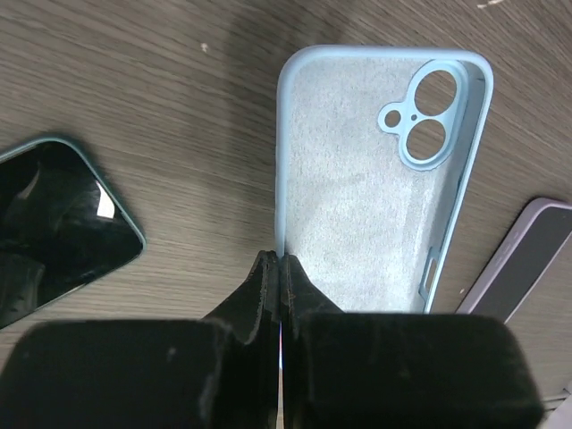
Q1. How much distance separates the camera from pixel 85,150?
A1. about 5.9 inches

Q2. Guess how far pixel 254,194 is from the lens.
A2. about 7.5 inches

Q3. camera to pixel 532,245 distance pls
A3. about 12.2 inches

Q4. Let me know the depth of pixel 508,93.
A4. about 8.9 inches

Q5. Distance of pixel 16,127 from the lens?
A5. about 5.3 inches

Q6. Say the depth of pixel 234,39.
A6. about 5.9 inches

